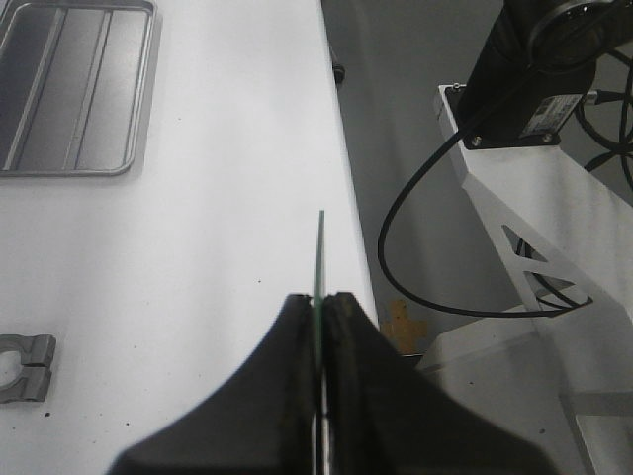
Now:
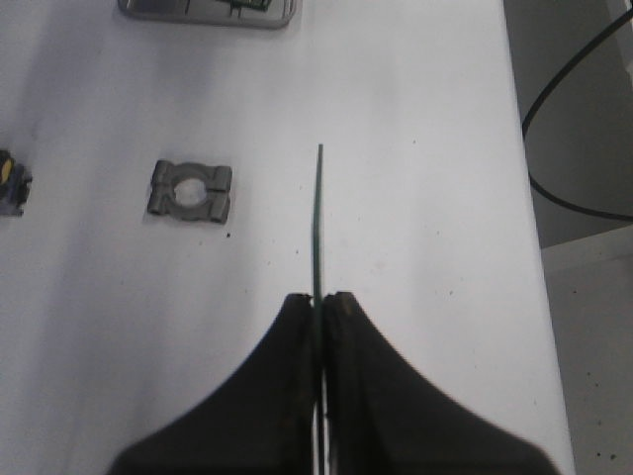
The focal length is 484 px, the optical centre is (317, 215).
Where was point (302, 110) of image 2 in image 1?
[140, 259]
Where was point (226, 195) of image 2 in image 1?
[46, 368]
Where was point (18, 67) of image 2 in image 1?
out of view
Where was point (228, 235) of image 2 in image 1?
[48, 413]
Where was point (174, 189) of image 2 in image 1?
out of view
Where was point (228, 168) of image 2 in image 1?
[50, 337]
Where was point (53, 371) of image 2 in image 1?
out of view
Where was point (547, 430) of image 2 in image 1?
out of view
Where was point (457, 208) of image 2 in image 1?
hidden
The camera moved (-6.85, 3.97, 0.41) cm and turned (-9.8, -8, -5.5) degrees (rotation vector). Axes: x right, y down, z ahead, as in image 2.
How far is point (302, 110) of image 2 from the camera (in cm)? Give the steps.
Match in image 1: (140, 259)
Lens distortion: small
Corrected for the turn = (140, 259) rotated by (9.8, 8, 5.5) degrees = (214, 163)
Shift in x = 214 - 302 = -88 px
Pixels from centre = 214 - 317 = -103 px
Depth = (focal length * move right - pixels from centre * move ahead) / shift = (484 * (-6.85) - (-103) * 0.41) / (-88) = (-3315.4 - (-42.23)) / (-88) = -3273.17 / (-88) = 37.2 cm
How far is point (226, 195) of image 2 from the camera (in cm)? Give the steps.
Match in image 1: (46, 368)
Lens distortion: small
Corrected for the turn = (46, 368) rotated by (9.8, 8, 5.5) degrees = (128, 253)
Shift in x = 128 - 226 = -98 px
Pixels from centre = 128 - 317 = -189 px
Depth = (focal length * move right - pixels from centre * move ahead) / shift = (484 * (-6.85) - (-189) * 0.41) / (-98) = (-3315.4 - (-77.49)) / (-98) = -3237.91 / (-98) = 33.0 cm
